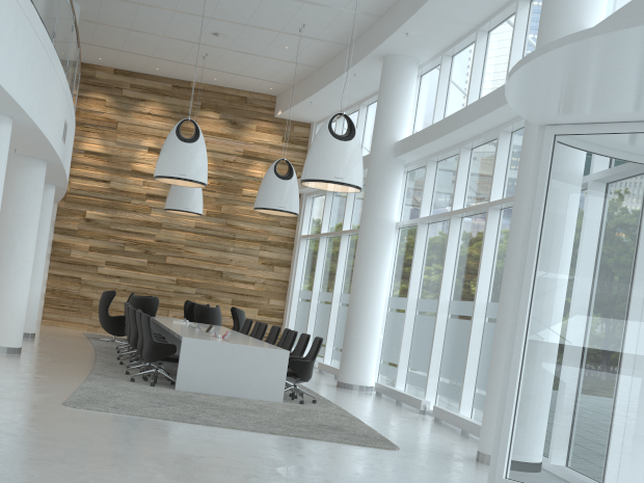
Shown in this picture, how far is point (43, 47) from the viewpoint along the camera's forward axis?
35.5 feet

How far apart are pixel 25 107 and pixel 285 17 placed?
8.30 m

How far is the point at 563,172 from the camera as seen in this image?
7.68 meters

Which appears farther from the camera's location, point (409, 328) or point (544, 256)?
point (409, 328)

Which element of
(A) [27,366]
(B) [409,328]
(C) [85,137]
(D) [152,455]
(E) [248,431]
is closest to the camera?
(D) [152,455]

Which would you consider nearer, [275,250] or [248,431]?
[248,431]

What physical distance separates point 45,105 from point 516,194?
5858 mm

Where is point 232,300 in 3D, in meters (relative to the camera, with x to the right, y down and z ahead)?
(-2.33, 1.54, 23.76)

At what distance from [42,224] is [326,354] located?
273 inches

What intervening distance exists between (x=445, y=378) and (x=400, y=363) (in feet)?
6.19

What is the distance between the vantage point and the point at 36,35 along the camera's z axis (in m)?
10.3

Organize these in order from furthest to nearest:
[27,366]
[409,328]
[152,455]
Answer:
1. [409,328]
2. [27,366]
3. [152,455]

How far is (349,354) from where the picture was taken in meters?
16.8

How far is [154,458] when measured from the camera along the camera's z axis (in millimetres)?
7182

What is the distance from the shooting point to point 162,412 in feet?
32.2

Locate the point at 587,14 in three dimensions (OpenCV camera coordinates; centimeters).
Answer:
(271, -232, 992)

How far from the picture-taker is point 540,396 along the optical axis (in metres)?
7.50

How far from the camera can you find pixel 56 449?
22.8 feet

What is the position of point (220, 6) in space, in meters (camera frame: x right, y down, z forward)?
(-1.90, -4.36, 17.44)

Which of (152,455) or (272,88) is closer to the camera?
(152,455)

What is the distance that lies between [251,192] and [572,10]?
14.8 metres

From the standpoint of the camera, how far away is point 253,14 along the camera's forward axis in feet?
57.9

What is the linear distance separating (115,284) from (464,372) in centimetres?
1238
